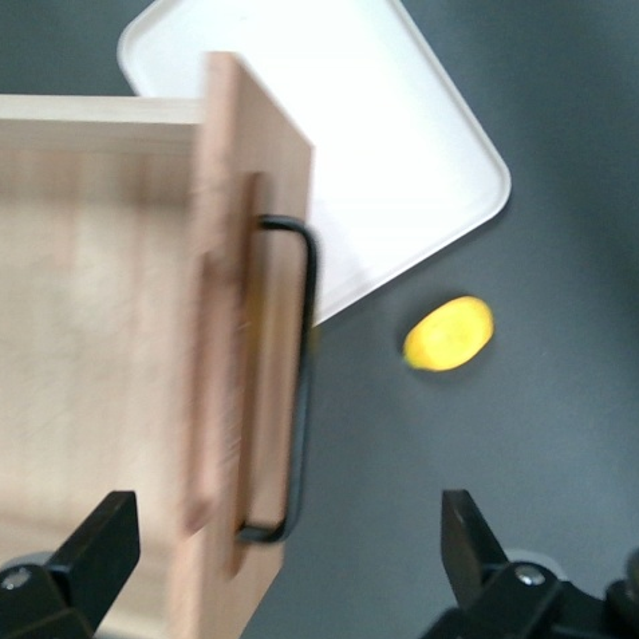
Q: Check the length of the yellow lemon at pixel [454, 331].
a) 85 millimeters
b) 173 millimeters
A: a)
